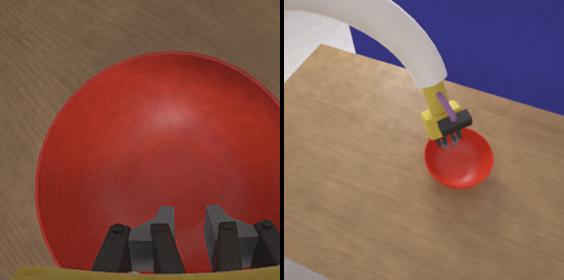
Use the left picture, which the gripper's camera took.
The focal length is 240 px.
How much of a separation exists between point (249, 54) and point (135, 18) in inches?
5.24

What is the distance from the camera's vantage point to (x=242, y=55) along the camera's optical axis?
0.215m

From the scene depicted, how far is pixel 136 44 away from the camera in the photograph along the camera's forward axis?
248 mm

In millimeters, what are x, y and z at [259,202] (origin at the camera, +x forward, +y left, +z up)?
(161, -90, -45)

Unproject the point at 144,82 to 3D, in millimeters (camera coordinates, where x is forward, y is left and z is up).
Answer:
(180, -3, 44)

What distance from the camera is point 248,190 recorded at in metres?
0.173

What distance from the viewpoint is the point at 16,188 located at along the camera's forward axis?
9.93 inches

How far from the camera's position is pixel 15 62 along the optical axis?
0.968 feet

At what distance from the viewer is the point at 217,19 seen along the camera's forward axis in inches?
9.06

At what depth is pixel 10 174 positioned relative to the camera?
258mm

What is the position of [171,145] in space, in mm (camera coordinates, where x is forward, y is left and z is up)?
(210, -27, -5)

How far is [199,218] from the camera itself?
191 millimetres

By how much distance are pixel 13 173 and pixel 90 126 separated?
0.138 m

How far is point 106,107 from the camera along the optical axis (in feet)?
0.623
